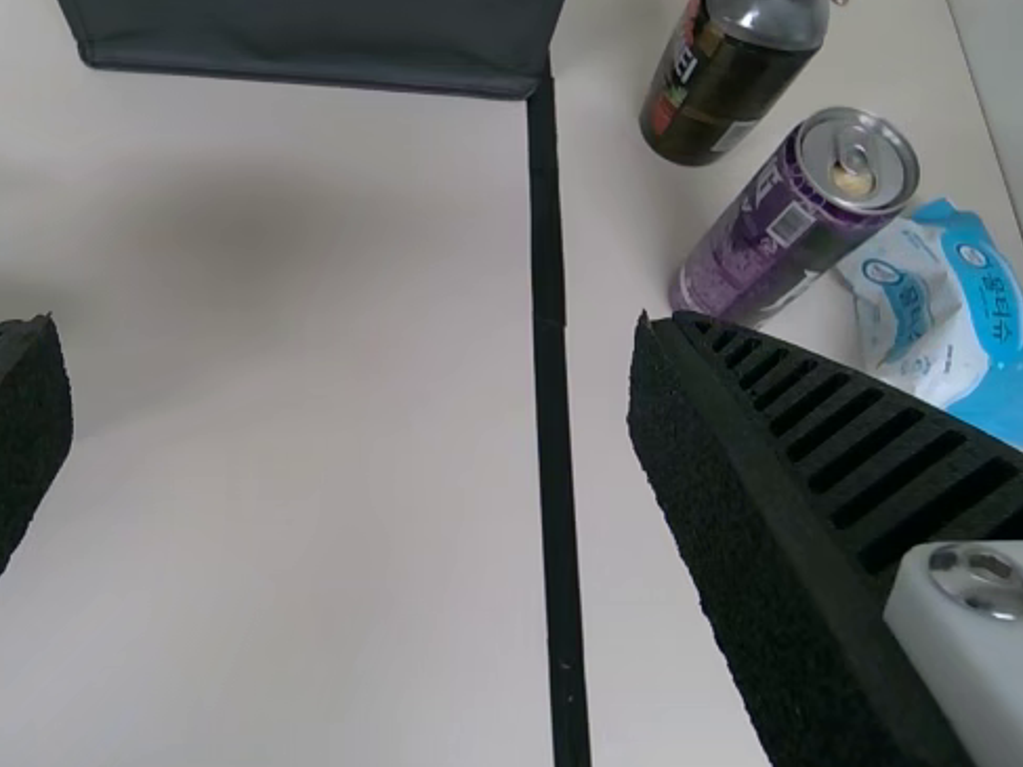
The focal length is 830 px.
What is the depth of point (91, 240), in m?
0.478
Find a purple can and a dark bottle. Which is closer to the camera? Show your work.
Purple can: at (784, 225), depth ≈ 37.1 cm
Dark bottle: at (742, 43), depth ≈ 42.9 cm
Compare the depths: 37.1 < 42.9
Answer: purple can
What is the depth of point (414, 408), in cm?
44.9
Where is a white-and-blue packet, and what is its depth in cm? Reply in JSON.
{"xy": [954, 320], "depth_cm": 41.6}
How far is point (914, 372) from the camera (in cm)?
42.7
